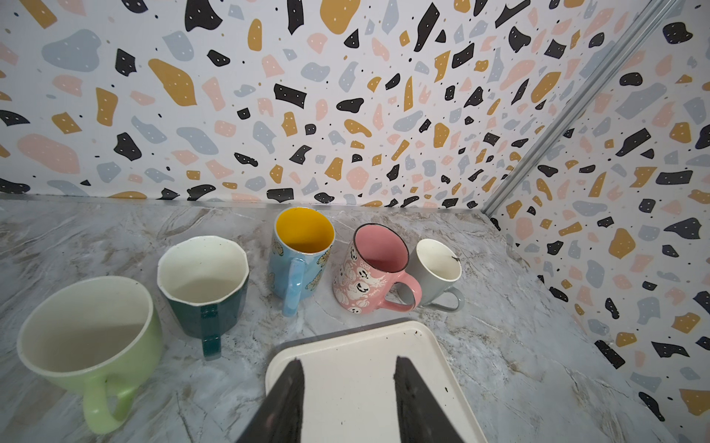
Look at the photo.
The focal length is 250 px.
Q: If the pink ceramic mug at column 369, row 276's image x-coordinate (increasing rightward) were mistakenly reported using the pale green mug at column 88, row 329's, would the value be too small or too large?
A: too small
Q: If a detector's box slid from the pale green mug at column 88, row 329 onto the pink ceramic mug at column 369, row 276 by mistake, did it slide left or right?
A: right
